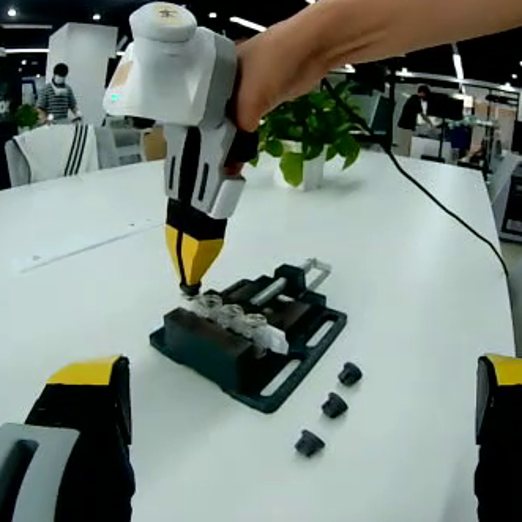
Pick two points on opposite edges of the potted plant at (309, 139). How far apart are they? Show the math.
Actual size ≈ 22.8 cm
Edges: (280, 169), (341, 108)
Size in the image = √((341 - 280)² + (169 - 108)²) = 86 px
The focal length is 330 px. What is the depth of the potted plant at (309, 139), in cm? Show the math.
Distance from the camera = focal length × actual size / size in the image = 330 × 22.8 / 86 = 87.5 cm
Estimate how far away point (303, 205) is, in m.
0.755
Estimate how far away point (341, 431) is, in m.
0.204
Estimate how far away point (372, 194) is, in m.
0.906
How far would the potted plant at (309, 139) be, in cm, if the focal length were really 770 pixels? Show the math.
Distance from the camera = focal length × actual size / size in the image = 770 × 22.8 / 86 = 204.1 cm
